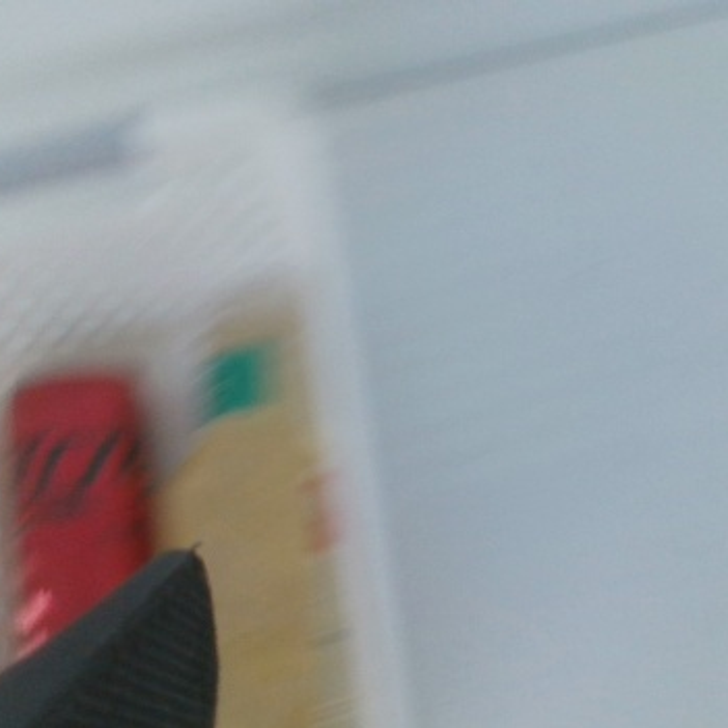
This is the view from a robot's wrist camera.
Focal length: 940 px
Looking at the image, how far left or right of the fingertips is the red can at (75,498)? Measure in inches. Reply in plain English.
About 6.1 inches left, I think.
Suppose you drive the end effector forward by 20 inches. Would you still come up short of the red can at (75,498)? Return a boolean.
False
